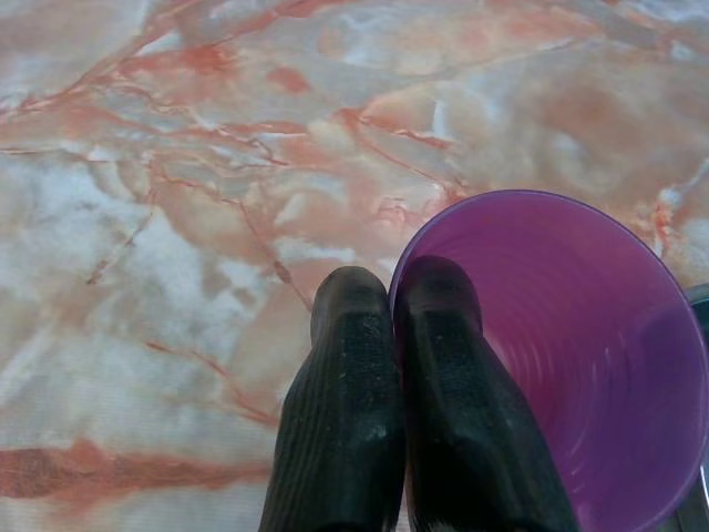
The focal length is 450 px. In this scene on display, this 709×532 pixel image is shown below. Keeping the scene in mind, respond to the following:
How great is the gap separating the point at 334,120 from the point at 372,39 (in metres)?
0.081

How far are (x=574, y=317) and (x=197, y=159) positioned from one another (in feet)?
0.636

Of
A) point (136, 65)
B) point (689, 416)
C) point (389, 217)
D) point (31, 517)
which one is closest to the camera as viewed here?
point (689, 416)

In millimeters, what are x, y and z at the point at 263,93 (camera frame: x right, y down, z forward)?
(-56, -101, 261)

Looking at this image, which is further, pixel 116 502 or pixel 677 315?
pixel 116 502

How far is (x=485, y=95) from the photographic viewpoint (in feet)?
0.912

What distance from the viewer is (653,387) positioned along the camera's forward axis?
107 millimetres

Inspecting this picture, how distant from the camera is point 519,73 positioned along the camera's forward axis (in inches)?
11.48

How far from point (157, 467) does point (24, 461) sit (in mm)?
47

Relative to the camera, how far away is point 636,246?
4.19 inches

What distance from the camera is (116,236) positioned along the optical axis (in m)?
0.207

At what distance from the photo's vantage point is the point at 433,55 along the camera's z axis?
29.3 centimetres

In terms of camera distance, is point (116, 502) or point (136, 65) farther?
point (136, 65)

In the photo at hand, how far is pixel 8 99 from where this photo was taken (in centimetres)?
24.2

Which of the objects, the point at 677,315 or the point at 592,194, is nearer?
the point at 677,315

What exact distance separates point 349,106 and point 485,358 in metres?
0.225

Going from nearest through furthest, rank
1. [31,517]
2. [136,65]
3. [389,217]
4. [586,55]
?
[31,517]
[389,217]
[136,65]
[586,55]

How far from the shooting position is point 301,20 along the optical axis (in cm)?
29.9

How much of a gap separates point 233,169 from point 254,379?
0.112 meters

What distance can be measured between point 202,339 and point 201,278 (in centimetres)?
2.9

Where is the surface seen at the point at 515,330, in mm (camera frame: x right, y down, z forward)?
(52, 22, 145)

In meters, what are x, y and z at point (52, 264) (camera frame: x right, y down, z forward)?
(-0.137, 0.000, 0.197)

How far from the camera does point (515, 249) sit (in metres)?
0.125
